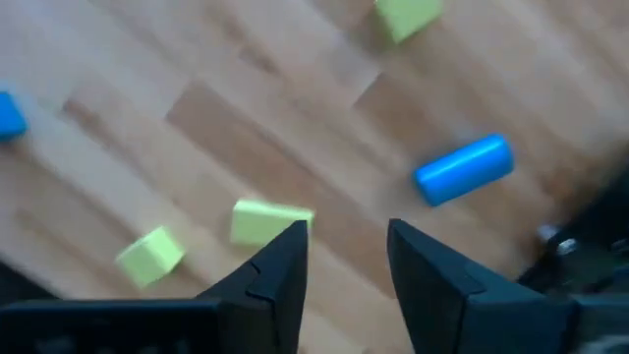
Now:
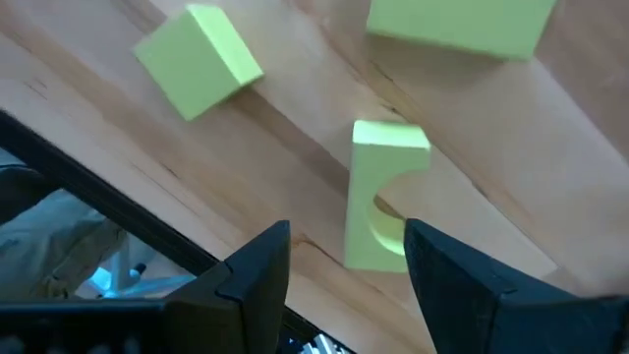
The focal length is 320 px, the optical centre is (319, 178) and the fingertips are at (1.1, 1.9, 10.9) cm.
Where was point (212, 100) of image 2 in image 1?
[159, 275]
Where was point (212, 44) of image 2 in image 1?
[158, 252]
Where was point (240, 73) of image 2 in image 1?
[172, 259]
